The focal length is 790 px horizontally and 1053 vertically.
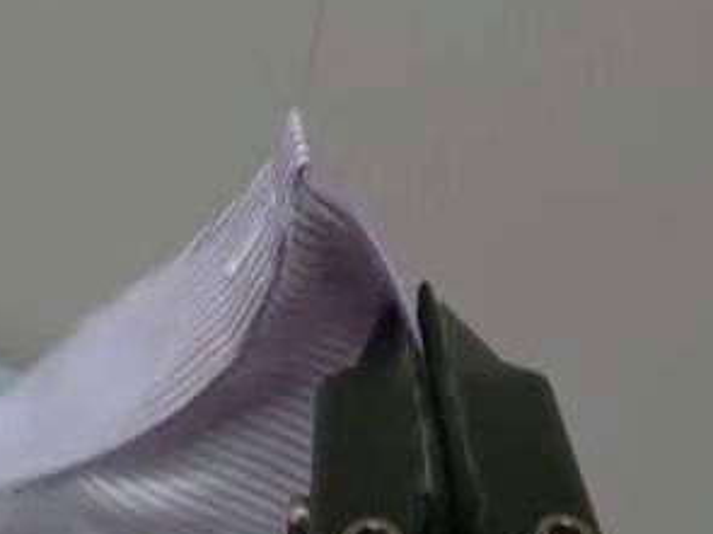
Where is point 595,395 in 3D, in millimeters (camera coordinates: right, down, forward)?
(164, 67, 538)

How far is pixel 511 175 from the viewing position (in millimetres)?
544

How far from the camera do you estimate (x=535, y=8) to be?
1.744 feet

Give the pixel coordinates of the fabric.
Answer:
(59, 479)

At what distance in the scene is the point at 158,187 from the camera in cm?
61.5

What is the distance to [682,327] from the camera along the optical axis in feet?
1.70

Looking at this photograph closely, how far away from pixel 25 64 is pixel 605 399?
490 mm

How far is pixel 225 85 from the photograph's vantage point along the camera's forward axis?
23.47 inches

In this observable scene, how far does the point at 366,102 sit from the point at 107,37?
213 mm

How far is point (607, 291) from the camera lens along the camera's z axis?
53.2 cm

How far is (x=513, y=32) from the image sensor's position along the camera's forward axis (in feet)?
1.76

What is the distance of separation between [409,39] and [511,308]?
0.513 feet

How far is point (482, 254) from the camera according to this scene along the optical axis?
55.5 centimetres

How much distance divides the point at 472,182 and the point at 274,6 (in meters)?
0.17

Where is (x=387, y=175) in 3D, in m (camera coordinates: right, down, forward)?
(0.022, -0.048, 0.567)
